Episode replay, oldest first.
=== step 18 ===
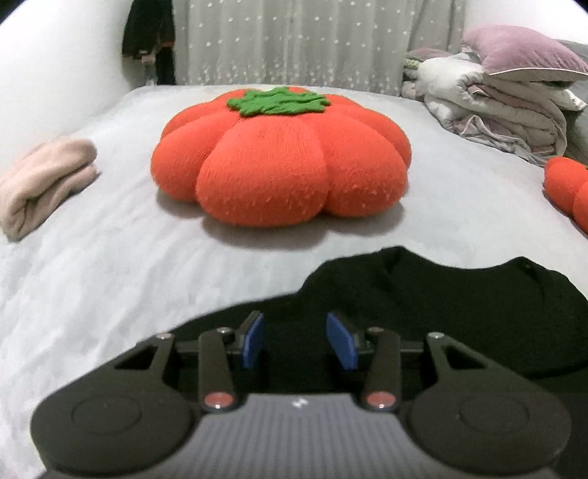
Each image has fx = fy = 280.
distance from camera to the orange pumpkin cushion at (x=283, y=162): 10.5 inches.
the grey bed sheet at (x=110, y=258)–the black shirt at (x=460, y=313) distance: 14.5 inches.
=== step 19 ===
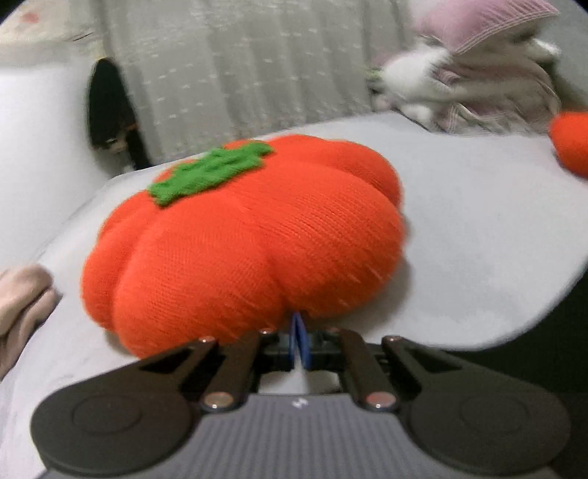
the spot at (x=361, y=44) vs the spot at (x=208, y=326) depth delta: 59.7 inches.
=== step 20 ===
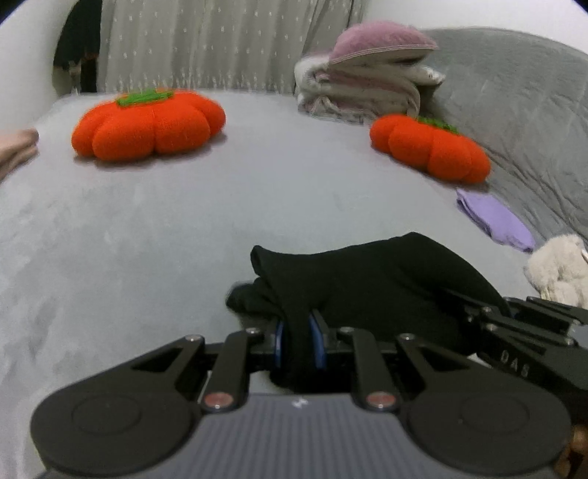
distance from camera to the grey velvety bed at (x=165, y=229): 13.1 inches.
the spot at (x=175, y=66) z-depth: 75.4 inches.
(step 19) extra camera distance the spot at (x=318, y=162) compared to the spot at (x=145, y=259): 2.8 inches.
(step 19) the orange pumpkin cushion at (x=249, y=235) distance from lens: 7.4 inches.
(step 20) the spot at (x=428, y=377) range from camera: 2.5 inches.
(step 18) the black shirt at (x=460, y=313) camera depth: 8.5 inches.
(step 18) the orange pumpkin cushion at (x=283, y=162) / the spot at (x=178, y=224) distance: 5.7 inches.
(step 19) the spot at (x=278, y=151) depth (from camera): 11.5 inches.
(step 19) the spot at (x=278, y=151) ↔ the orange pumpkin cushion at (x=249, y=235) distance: 5.5 inches.
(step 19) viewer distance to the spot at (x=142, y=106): 73.0 inches.
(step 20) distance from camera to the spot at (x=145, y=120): 17.9 inches.
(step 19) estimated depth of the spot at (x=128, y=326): 6.4 inches.
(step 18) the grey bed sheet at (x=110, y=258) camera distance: 10.3 inches.
